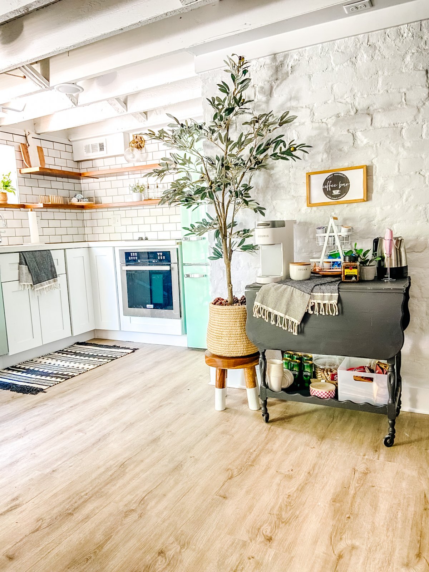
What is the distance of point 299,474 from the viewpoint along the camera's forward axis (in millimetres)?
1970

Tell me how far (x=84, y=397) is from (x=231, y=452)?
51.5 inches

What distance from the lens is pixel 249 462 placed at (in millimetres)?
2080

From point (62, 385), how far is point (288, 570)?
7.71 ft

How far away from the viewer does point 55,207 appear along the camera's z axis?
4844 millimetres

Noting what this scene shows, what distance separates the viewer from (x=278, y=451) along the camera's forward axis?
2.17m

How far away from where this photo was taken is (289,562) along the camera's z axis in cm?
145

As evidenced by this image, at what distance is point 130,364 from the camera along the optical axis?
3.71 meters

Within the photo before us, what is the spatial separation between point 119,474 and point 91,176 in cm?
392

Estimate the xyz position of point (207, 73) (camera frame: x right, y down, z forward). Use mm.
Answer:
(-48, -1457, 2986)

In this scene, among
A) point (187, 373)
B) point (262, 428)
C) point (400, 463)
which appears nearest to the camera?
point (400, 463)

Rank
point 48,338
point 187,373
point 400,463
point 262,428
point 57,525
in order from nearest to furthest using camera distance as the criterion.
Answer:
point 57,525 → point 400,463 → point 262,428 → point 187,373 → point 48,338

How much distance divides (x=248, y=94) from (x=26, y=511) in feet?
8.72

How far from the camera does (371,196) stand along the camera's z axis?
2.60m

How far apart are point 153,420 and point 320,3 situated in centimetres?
254

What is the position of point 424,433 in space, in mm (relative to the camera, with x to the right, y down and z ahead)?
(1101, 774, 2283)

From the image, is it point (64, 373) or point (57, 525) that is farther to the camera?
point (64, 373)

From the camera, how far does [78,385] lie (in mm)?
3285

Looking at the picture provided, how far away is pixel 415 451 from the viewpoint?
6.89 ft

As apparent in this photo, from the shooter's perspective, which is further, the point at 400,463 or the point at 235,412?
the point at 235,412

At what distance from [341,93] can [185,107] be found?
211 cm

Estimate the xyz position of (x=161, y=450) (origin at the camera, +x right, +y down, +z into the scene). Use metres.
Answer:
(-0.27, 0.85, 2.23)
